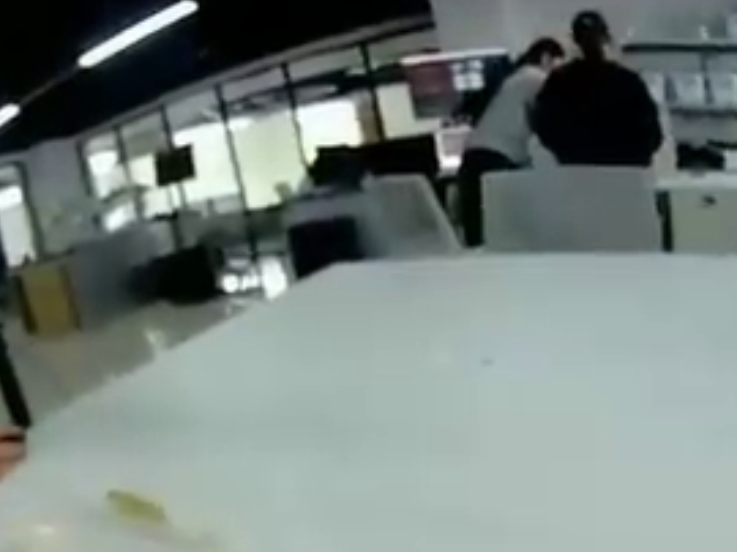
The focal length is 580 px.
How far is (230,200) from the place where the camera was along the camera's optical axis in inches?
202.25

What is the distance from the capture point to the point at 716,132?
13.988 feet

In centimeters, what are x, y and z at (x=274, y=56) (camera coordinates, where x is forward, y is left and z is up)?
(504.5, 77.4, 206.0)

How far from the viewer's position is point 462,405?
1.710 ft

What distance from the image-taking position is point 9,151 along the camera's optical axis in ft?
15.438

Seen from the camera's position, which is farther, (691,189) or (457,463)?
(691,189)

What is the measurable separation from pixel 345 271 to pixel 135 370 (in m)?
0.566

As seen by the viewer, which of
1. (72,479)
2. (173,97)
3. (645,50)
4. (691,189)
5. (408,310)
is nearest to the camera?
(72,479)

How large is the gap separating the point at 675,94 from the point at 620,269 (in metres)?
4.458

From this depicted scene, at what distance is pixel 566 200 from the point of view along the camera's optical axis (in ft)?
4.778

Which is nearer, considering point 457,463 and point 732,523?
point 732,523

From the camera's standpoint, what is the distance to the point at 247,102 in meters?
5.079

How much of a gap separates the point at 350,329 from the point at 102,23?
452.1 cm

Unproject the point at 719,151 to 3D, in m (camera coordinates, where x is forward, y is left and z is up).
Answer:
(4.213, -3.004, 1.197)

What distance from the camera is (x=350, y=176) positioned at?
489.7 centimetres

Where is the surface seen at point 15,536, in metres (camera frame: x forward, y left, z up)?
(0.375, 0.289, -0.208)

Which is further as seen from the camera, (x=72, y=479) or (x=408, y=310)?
(x=408, y=310)

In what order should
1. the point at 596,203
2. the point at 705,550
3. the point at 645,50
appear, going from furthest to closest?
the point at 645,50
the point at 596,203
the point at 705,550

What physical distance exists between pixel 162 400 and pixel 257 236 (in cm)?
438.1

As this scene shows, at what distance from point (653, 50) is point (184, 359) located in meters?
5.181

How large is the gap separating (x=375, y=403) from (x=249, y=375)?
20.4cm

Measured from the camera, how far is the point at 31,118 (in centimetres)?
476.1

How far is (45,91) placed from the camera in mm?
4713
